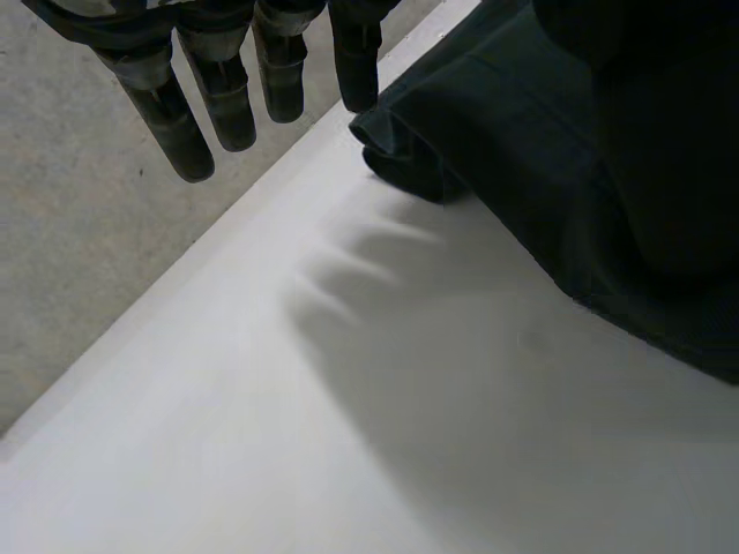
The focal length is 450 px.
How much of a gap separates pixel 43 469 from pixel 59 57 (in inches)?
16.28

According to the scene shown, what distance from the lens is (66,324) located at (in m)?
0.533

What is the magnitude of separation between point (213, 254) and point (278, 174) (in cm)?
12.5

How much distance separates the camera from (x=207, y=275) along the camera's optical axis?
1.577ft

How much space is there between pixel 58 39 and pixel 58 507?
0.451m

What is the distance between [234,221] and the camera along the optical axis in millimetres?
533

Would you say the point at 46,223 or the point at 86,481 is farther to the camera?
the point at 46,223

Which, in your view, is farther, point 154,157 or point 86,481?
point 154,157

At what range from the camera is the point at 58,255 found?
1.682ft

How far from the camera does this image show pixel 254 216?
1.663 feet

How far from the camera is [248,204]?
54.5cm

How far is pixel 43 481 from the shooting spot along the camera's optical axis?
398 mm

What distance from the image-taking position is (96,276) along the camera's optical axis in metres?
0.534

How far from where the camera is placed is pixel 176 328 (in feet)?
1.454

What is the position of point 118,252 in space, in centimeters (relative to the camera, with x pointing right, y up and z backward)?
(-30.1, 3.4, -53.7)

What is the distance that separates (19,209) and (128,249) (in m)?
0.113

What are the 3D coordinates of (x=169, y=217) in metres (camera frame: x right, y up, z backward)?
(-0.246, 0.077, -0.551)

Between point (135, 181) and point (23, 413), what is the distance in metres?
0.309

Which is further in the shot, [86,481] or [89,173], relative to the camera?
[89,173]

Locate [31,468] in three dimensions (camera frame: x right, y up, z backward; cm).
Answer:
(-32.5, -18.0, -43.1)

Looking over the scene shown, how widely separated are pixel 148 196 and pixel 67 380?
234 mm
